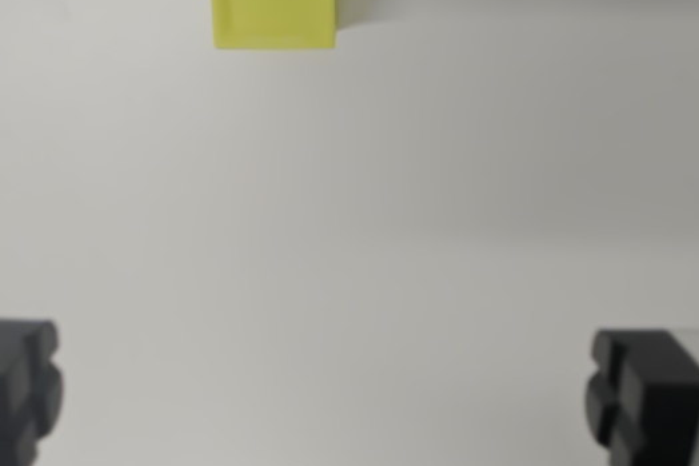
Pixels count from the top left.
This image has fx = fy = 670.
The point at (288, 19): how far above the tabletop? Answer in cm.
around 5.0 centimeters
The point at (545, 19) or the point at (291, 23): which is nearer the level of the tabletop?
the point at (545, 19)
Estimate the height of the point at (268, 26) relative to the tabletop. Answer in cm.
around 5.1 centimeters
